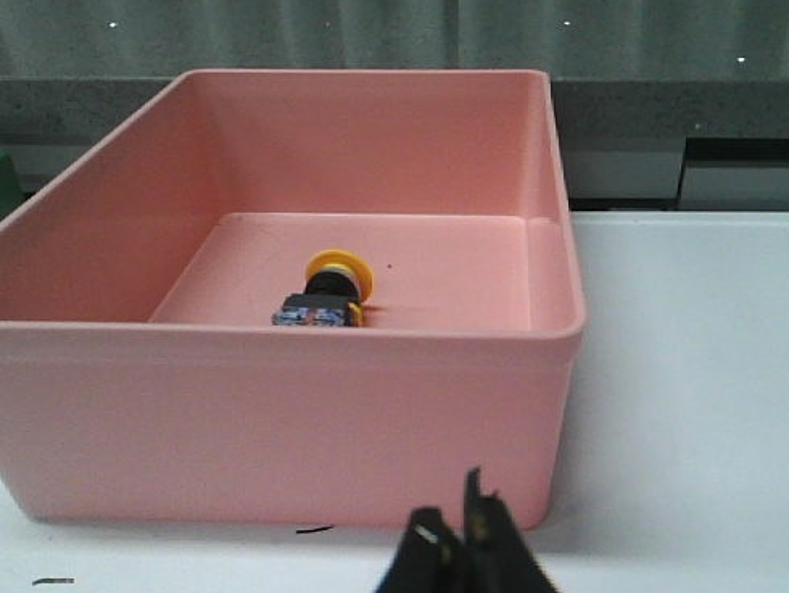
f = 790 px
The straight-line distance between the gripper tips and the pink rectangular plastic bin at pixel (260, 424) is 18.5 centimeters.
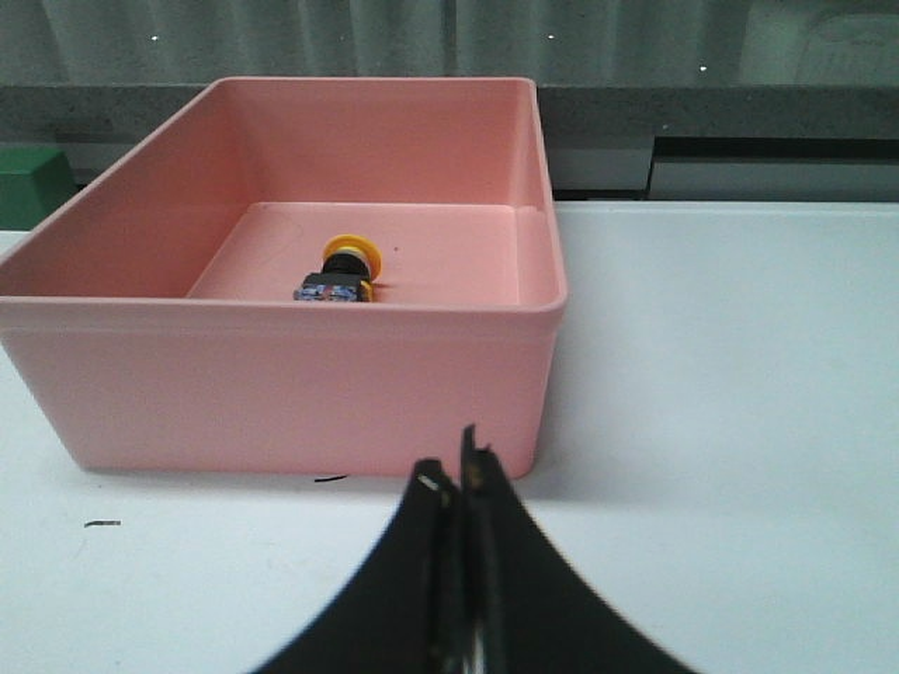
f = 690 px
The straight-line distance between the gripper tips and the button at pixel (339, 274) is 31.1 centimeters.
